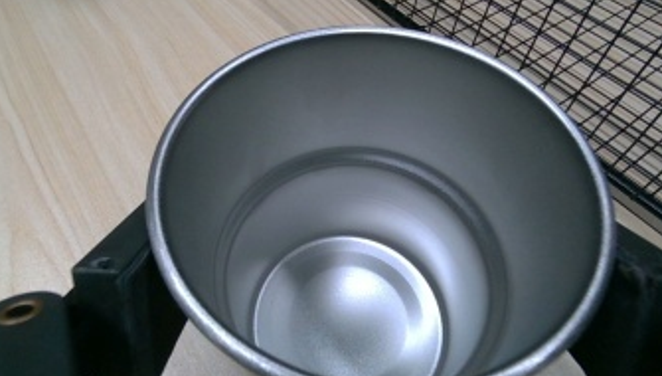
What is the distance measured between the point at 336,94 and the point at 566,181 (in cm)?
4.7

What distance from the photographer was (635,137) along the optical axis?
0.627 ft

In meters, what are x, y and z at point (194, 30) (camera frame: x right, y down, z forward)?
(-0.075, -0.087, 0.232)

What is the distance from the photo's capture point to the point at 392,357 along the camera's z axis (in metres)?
0.10

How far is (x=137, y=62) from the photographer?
0.707 feet

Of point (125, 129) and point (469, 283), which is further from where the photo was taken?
point (125, 129)

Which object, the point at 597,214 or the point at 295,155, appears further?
the point at 295,155

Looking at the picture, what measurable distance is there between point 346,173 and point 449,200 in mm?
26

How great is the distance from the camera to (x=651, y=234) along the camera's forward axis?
0.546 ft

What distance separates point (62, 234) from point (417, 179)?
13.5 cm

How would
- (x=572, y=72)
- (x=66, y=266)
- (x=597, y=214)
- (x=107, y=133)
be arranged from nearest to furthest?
1. (x=597, y=214)
2. (x=66, y=266)
3. (x=107, y=133)
4. (x=572, y=72)

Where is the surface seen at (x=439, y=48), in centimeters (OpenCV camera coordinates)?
(2.1, -2.7, 8.4)

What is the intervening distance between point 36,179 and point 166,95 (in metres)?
0.07

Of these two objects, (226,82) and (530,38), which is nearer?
(226,82)

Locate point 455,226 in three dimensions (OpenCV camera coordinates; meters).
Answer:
(0.029, 0.009, 0.103)

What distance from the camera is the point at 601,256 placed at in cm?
6.2

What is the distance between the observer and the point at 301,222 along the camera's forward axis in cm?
11.6

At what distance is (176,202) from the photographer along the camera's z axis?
0.229 ft

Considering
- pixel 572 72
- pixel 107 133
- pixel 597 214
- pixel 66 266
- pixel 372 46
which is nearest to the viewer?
pixel 597 214

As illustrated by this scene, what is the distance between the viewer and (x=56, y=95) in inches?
7.87

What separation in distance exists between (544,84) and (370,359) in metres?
0.17

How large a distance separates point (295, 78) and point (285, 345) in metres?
0.06

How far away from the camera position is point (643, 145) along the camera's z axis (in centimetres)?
19.1
